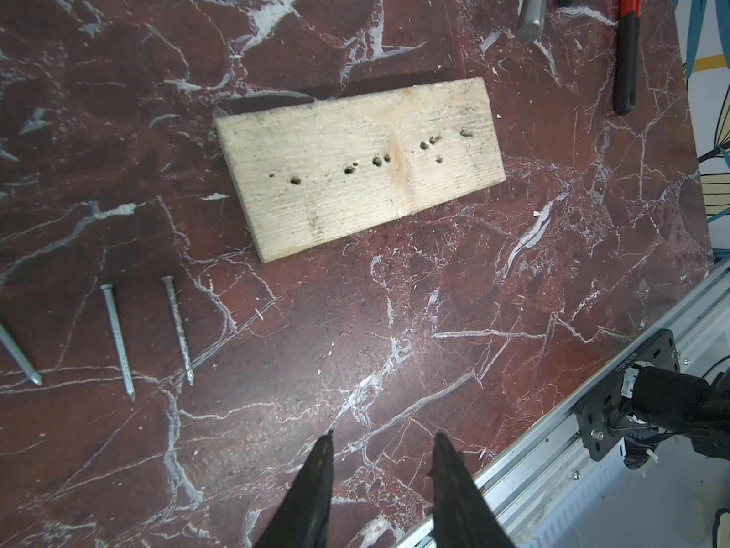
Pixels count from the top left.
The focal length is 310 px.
1. how far away is the surface at column 702, row 262 from the camera in this shot
In mm, please.
443
2. Give the 3D distance separating the surface at column 659, row 519 and the surface at column 586, row 151. In mm, please.
469
3. Compute the depth of the surface at column 177, row 316 in camera coordinates. In mm, please.
203
4. From the camera's point of view, is the surface at column 322, row 492 or the surface at column 193, row 390 farther away?
surface at column 193, row 390
5. What's farther from the viewpoint: the surface at column 659, row 519 or the surface at column 110, row 134?
surface at column 659, row 519
6. What depth would a depth sensor at the camera report for the surface at column 586, row 151, in mm?
344
7. How far are the surface at column 193, row 390 and the surface at column 702, row 262 from each other, in mm?
680
